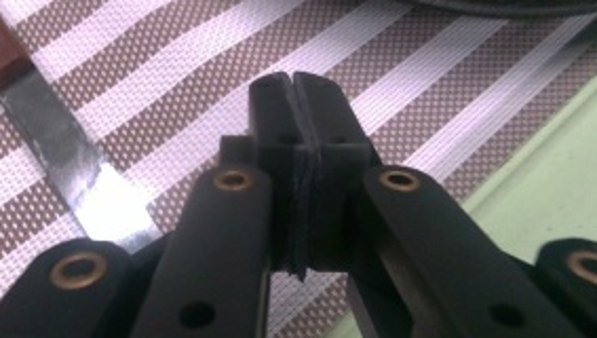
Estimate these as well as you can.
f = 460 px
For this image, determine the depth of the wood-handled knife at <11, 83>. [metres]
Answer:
0.117 metres.
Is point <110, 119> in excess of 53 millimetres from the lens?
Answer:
yep
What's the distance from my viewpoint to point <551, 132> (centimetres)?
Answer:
Estimated at 13.6 centimetres.
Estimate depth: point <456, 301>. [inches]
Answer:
It's about 2.2 inches away.
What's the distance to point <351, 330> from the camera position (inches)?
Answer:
4.3 inches from the camera.
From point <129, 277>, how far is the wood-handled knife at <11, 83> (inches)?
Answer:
About 3.4 inches apart.
